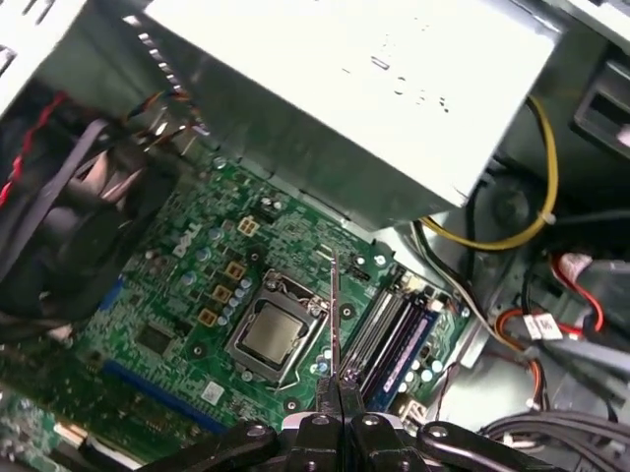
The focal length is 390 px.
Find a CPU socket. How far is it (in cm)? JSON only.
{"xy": [279, 326], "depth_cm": 26.5}
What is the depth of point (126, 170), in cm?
17.3
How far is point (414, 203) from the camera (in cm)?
16.1
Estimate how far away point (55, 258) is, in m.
0.155
